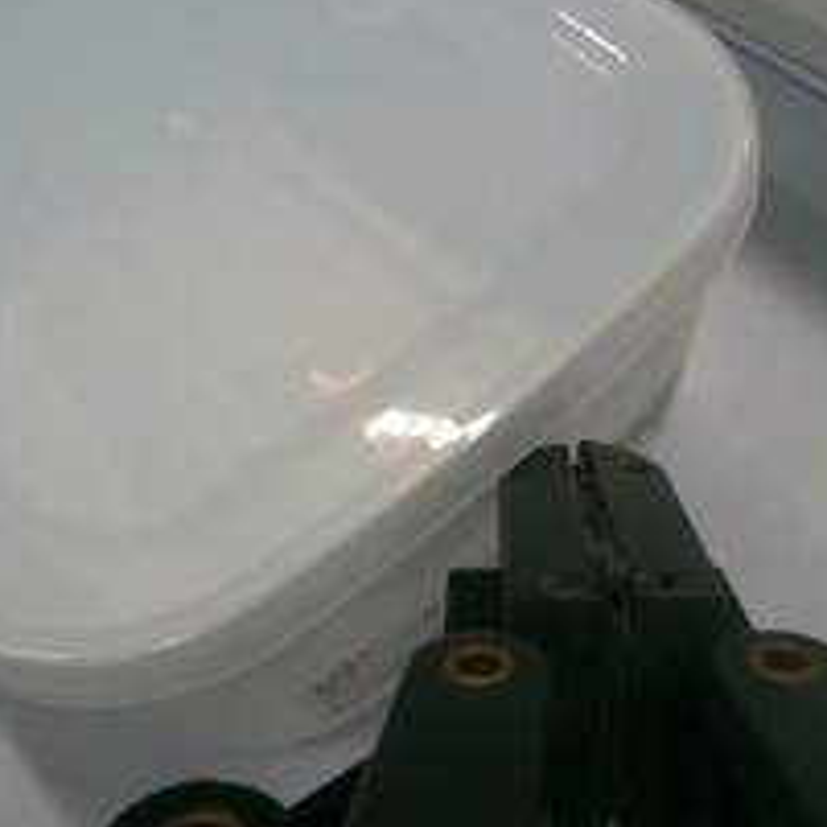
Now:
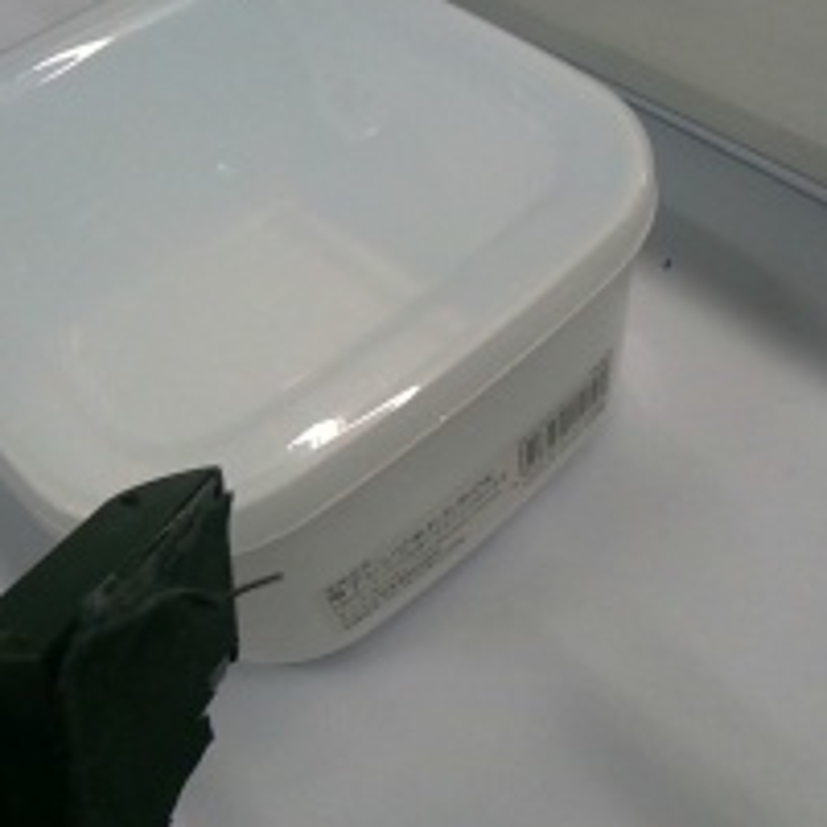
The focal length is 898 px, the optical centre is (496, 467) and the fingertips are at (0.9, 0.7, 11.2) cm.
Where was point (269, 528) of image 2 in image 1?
[265, 641]
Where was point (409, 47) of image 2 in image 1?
out of view
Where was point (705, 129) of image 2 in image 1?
[777, 54]
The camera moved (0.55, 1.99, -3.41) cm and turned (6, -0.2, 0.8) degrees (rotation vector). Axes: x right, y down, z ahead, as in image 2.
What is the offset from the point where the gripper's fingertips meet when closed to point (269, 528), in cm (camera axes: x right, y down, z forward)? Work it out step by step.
Match in image 1: (265, 641)
Lens distortion: small
Corrected for the turn = (265, 641) rotated by (-6, 0.2, -0.8) degrees = (265, 744)
Parallax in y = 744 - 528 = 216 px
Pixels from centre = 744 - 467 = 277 px
Depth = (focal length × move down - pixels from centre × move ahead) / parallax = (898 × 1.99 - 277 × (-3.41)) / 216 = (1787.02 - (-944.57)) / 216 = 2731.59 / 216 = 12.6 cm
Right of the camera = (x - centre x) × depth / focal length = (269 - 496) × 12.6 / 898 = -3.2 cm
Down from the camera = (y - centre y) × depth / focal length = (528 - 467) × 12.6 / 898 = 0.9 cm
From the fingertips = (right, down, depth) - fingertips = (-3.2, 0.9, 12.6) - (0.9, 0.7, 11.2) = (-4.1, 0.2, 1.4) cm
Between the fingers? maybe
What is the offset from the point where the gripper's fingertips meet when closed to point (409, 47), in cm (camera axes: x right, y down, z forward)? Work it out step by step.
Match in image 1: out of view, so can't triangulate
Depth ≈ 16.4 cm
Right of the camera = (x - centre x) × depth / focal length = (409 - 496) × 16.4 / 898 = -1.6 cm
Down from the camera = (y - centre y) × depth / focal length = (47 - 467) × 16.4 / 898 = -7.7 cm
From the fingertips = (right, down, depth) - fingertips = (-1.6, -7.7, 16.4) - (0.9, 0.7, 11.2) = (-2.5, -8.4, 5.2) cm
Between the fingers? no
